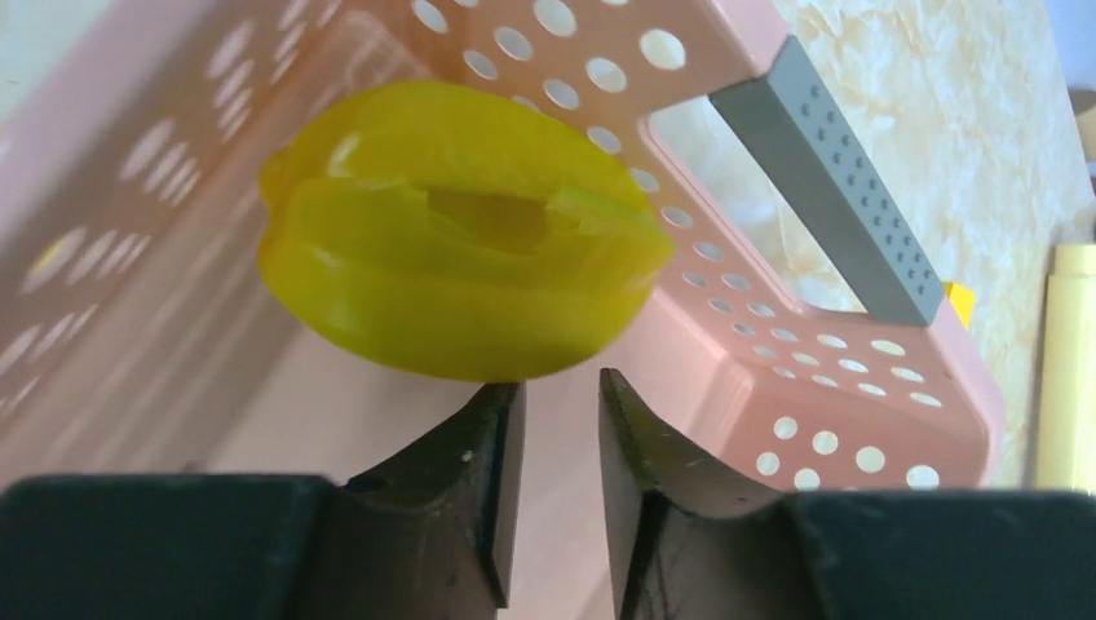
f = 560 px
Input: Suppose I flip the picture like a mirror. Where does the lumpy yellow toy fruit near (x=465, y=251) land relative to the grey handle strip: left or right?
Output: right
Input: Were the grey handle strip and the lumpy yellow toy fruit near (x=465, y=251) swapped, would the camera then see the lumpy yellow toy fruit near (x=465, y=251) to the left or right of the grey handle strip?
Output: right
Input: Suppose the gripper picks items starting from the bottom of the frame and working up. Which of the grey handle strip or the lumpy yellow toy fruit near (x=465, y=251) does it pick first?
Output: the lumpy yellow toy fruit
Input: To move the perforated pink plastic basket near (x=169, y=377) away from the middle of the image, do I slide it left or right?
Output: left
